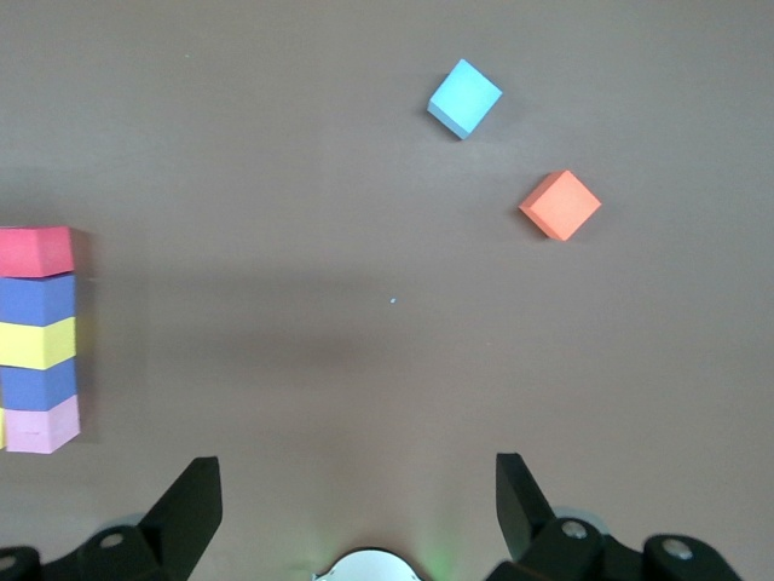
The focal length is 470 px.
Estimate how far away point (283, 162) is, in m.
0.616
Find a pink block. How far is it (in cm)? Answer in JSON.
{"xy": [39, 432], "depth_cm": 61.8}
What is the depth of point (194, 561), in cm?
12.8
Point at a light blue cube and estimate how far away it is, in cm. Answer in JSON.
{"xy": [466, 96], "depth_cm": 53.9}
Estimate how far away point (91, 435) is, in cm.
70.4
